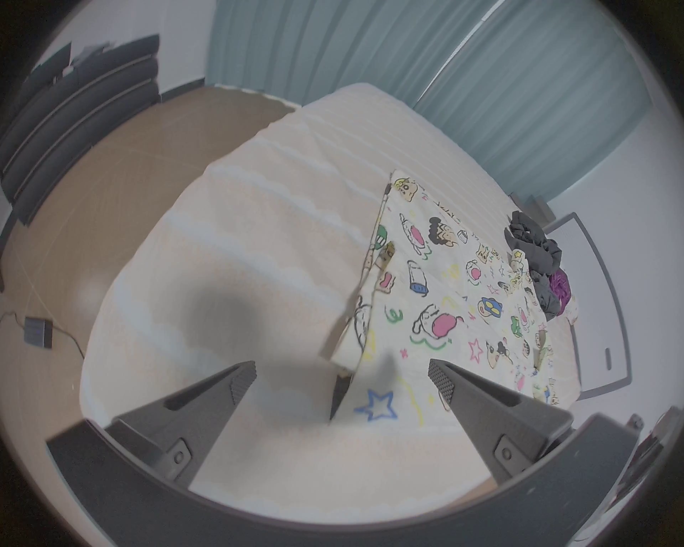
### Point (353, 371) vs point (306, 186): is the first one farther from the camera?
nope

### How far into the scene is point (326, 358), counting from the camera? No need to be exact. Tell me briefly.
The z-distance from the camera to point (326, 358) is 12 centimetres.

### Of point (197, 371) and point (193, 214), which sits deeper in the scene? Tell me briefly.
Between point (197, 371) and point (193, 214), the one lying at greater depth is point (193, 214).

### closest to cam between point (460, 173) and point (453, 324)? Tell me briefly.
Between point (460, 173) and point (453, 324), the lens is nearest to point (453, 324).

